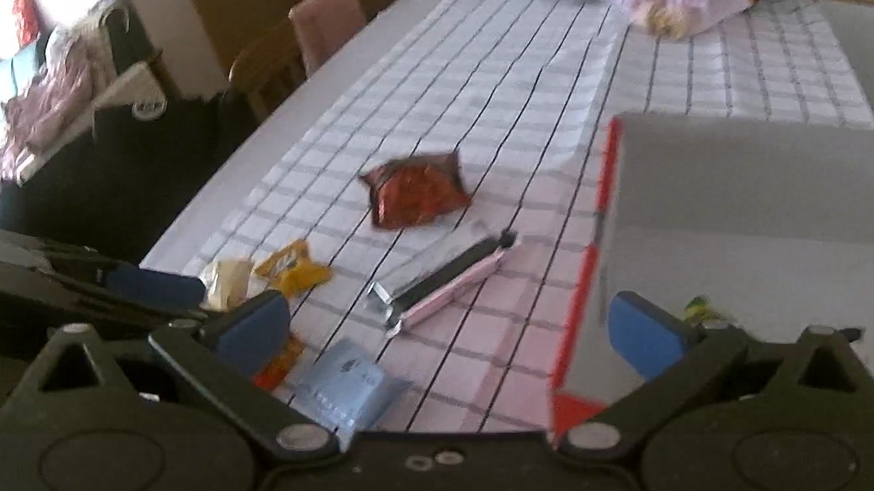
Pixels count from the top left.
Query: Quick check: width of the dark red foil bag seen at (419, 188)? Answer in millimeters.
Result: 81 mm
